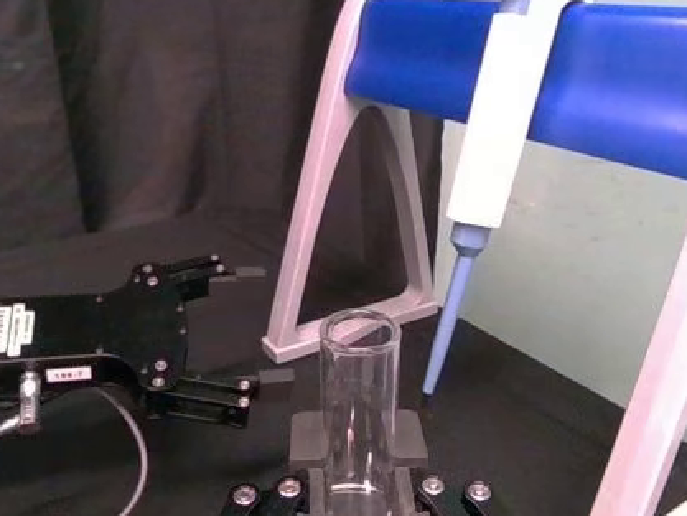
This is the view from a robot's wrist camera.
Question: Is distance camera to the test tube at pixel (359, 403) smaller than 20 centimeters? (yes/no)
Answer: yes

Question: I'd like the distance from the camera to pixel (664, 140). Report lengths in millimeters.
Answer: Somewhere near 279 millimeters.

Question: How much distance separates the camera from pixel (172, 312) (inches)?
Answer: About 13.7 inches.

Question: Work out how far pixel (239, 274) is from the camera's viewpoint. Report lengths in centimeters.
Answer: It's roughly 38.5 centimeters from the lens.

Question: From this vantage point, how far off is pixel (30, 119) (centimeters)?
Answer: Roughly 65.7 centimeters.

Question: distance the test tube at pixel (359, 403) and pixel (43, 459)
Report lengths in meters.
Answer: roughly 0.336 meters

